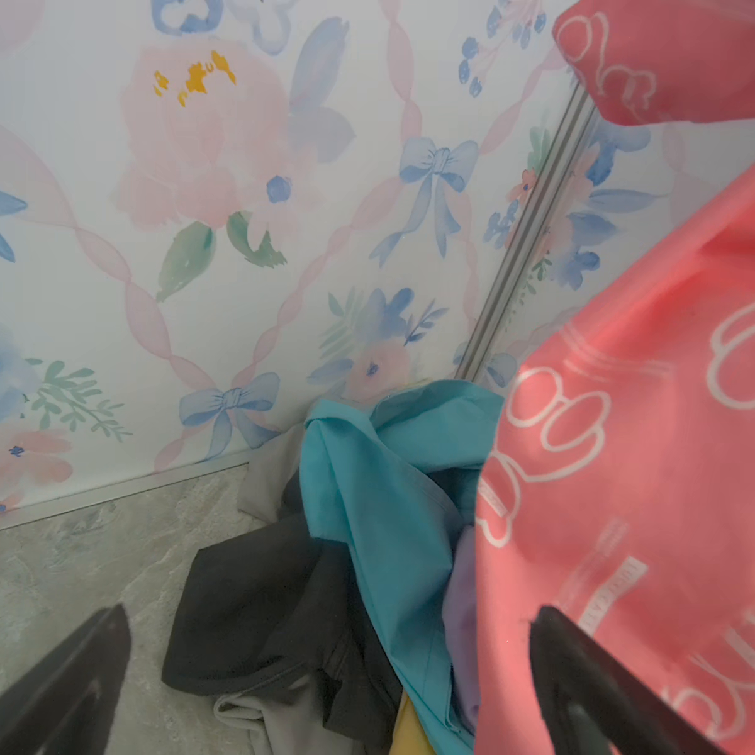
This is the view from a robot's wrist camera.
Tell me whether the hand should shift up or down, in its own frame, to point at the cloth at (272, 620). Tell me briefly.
Go down.
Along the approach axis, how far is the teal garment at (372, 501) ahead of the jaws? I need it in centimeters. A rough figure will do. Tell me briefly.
22 centimetres along the approach axis.
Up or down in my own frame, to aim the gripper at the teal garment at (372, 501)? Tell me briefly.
Shift down.
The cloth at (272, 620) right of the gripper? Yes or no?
No.
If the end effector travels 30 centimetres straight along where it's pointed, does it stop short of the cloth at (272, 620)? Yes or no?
No.
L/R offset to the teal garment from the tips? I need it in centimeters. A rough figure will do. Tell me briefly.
Maybe 4 centimetres to the right.
